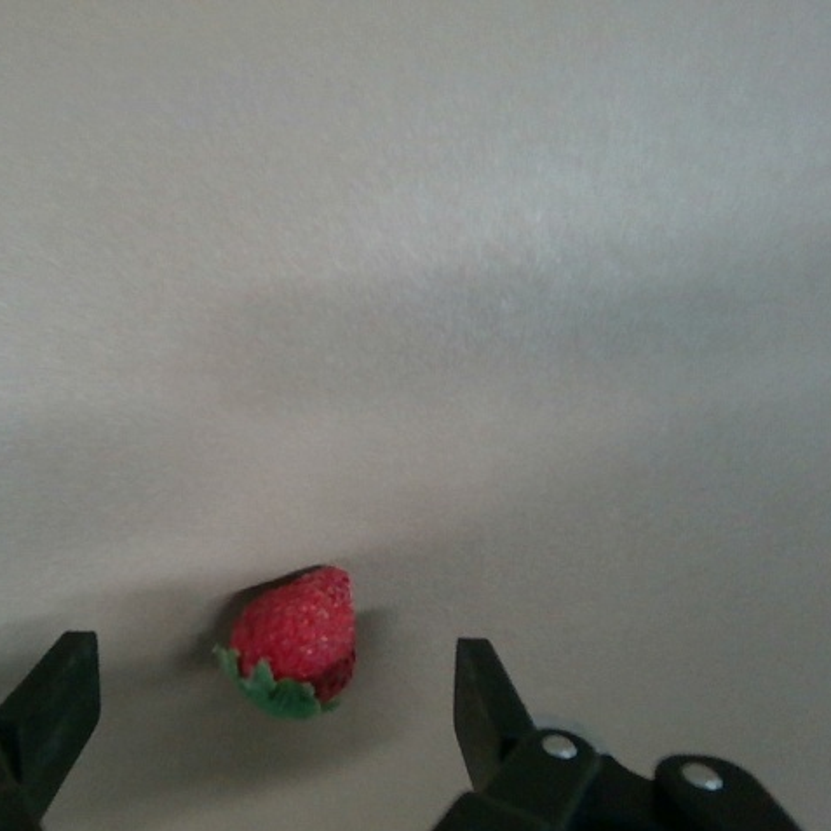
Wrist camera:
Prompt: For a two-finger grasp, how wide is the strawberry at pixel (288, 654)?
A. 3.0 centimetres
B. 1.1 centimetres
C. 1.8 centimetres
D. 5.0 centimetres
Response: A.

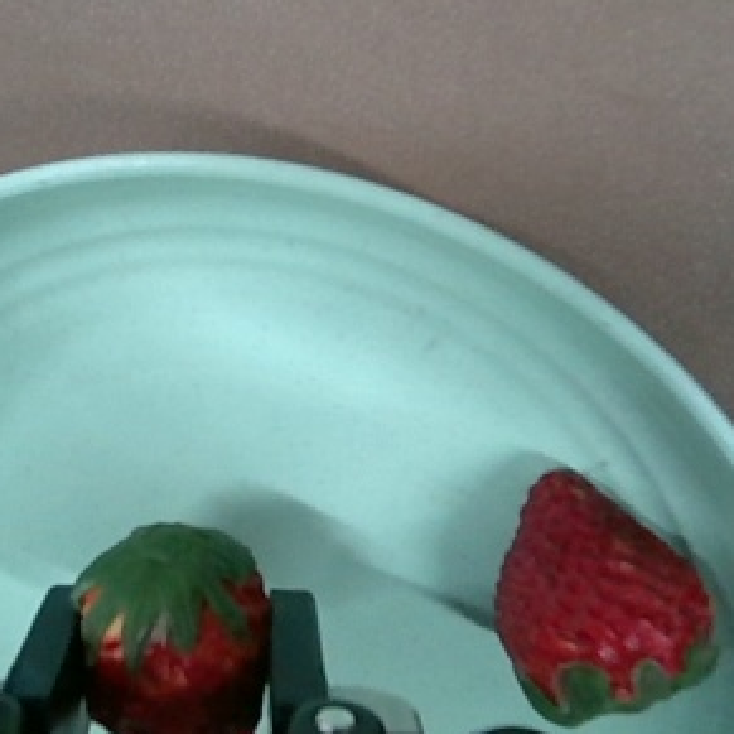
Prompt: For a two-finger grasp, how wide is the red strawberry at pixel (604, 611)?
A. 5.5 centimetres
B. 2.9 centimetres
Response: B.

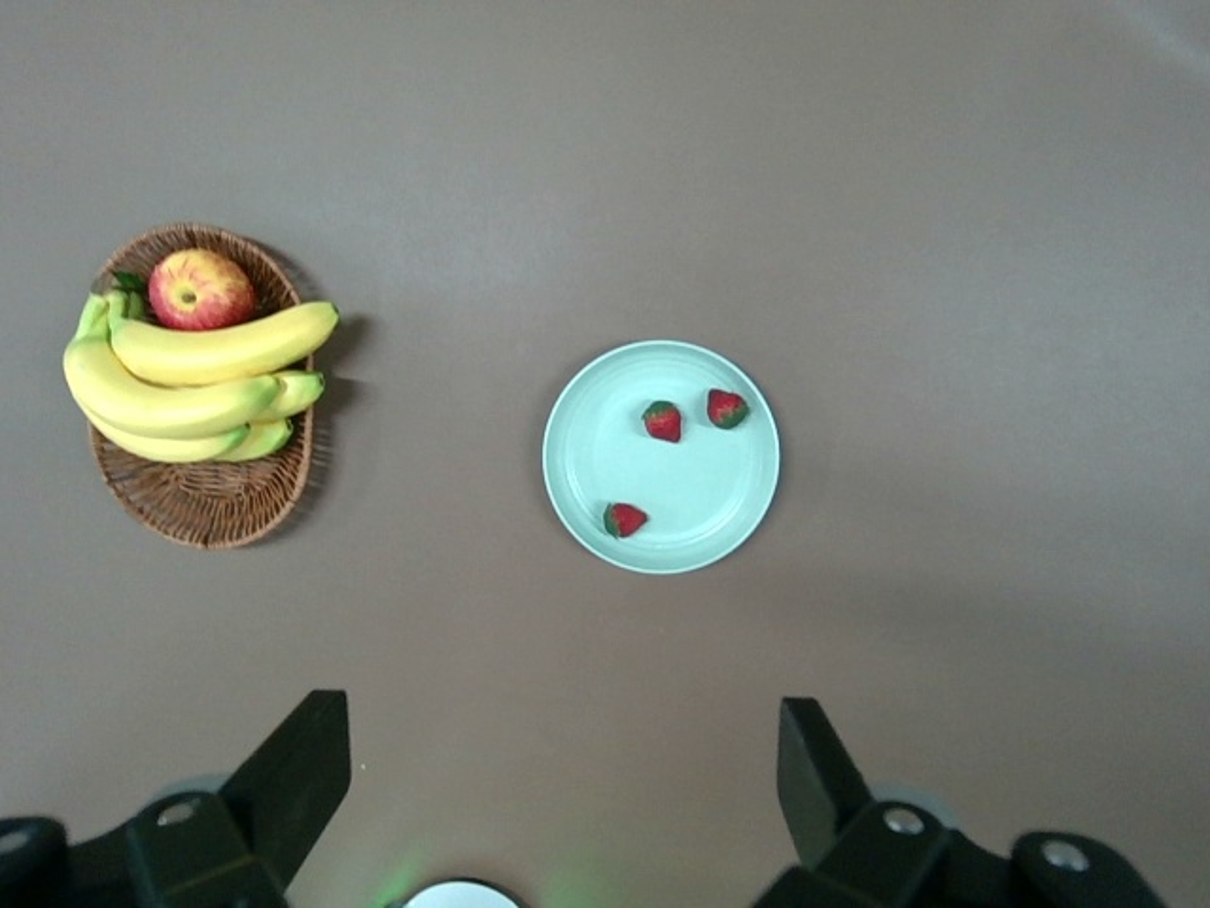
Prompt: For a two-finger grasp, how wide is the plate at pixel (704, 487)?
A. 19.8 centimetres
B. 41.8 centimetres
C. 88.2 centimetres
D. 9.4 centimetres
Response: A.

